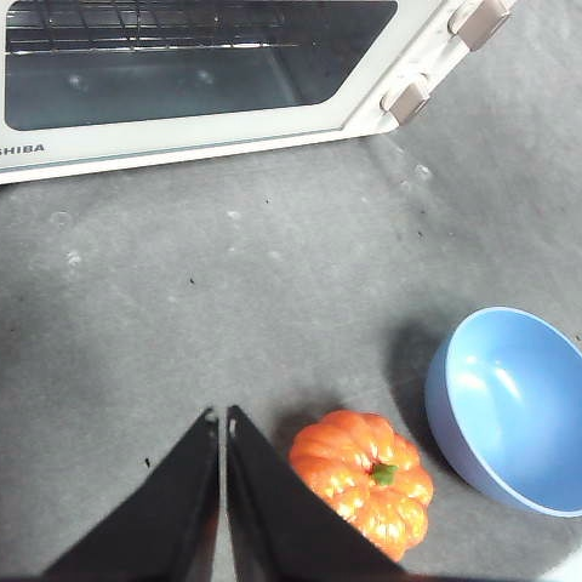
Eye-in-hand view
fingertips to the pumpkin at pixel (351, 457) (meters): right 0.067 / down 0.117 / forward 0.142
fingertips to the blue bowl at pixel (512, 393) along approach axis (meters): 0.259
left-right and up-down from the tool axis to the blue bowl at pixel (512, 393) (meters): right 0.216 / down 0.147
